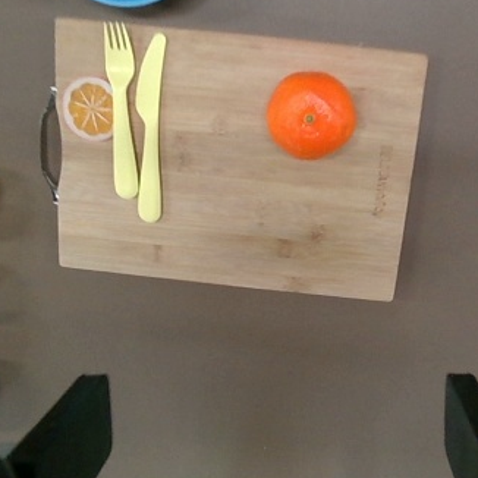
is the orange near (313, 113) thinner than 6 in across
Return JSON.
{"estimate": true}

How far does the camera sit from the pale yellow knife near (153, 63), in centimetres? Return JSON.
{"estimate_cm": 50.3}

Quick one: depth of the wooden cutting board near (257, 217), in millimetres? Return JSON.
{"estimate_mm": 539}

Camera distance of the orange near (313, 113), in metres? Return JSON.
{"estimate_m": 0.456}

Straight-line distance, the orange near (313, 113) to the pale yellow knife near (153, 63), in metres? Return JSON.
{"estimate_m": 0.157}

